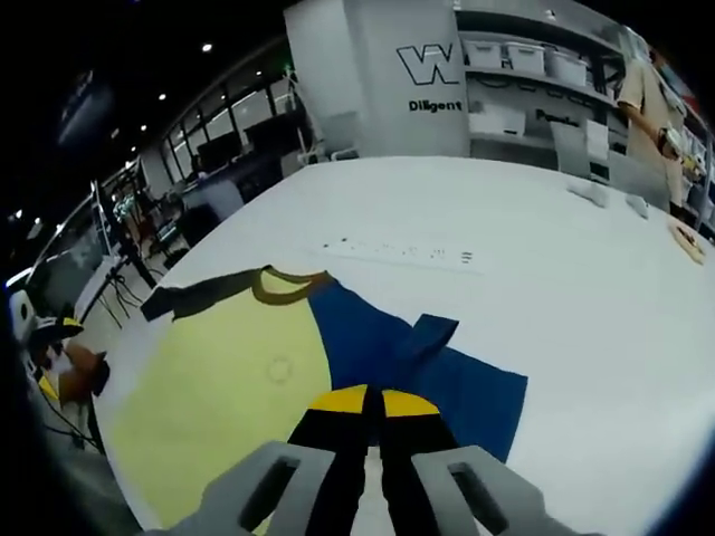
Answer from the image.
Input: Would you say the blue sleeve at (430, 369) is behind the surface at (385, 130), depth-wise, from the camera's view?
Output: no
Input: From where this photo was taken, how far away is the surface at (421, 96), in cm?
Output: about 175.9 centimeters
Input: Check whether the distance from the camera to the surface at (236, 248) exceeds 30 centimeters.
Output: yes
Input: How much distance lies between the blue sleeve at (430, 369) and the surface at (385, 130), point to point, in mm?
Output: about 2540 millimeters
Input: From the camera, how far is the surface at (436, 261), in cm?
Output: about 31.9 centimeters
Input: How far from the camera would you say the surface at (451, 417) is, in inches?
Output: about 6.1 inches
